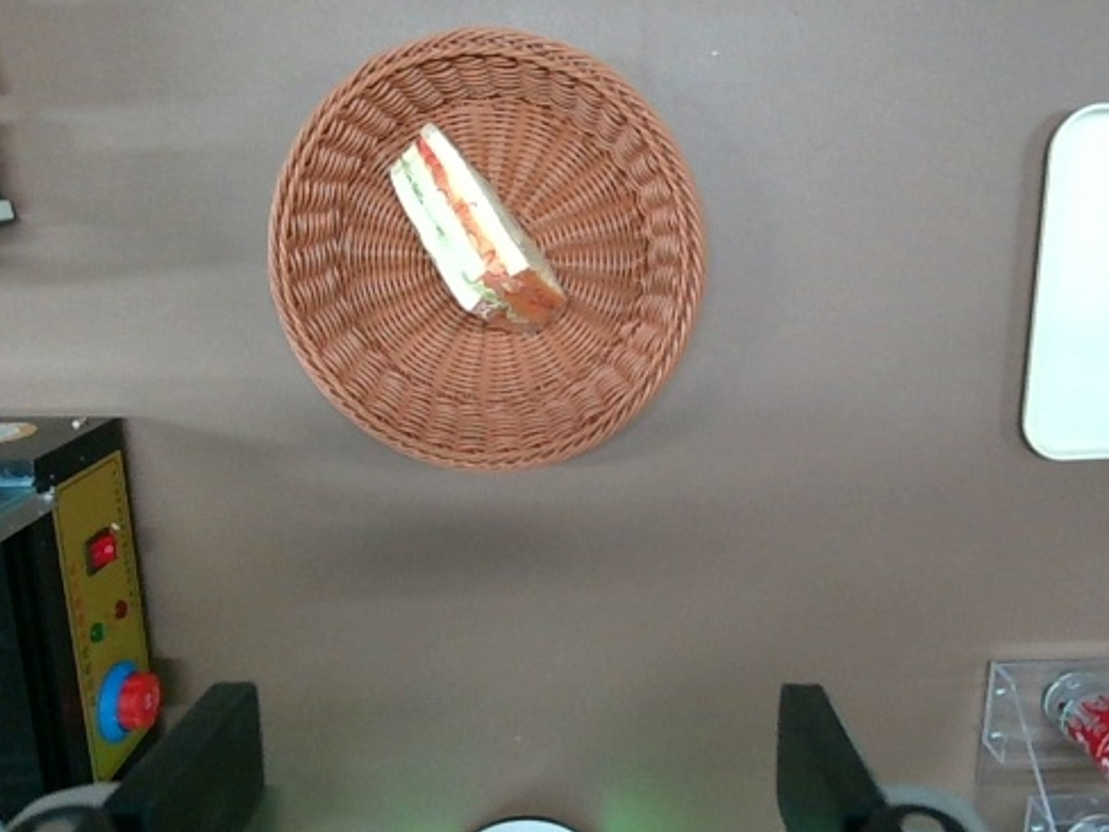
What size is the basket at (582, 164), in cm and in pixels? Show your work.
True size ≈ 29.2 cm
Opposite edges: (486, 30), (486, 469)
Apparent size = 469 - 30 = 439 px
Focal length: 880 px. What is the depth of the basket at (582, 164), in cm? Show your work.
Distance from the camera = focal length × true size / apparent size = 880 × 29.2 / 439 = 58.5 cm
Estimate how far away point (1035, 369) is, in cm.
67.6
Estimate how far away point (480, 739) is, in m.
0.749
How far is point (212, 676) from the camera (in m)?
0.728
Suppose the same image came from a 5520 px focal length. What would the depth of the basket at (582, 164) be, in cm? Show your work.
Distance from the camera = focal length × true size / apparent size = 5520 × 29.2 / 439 = 367.2 cm
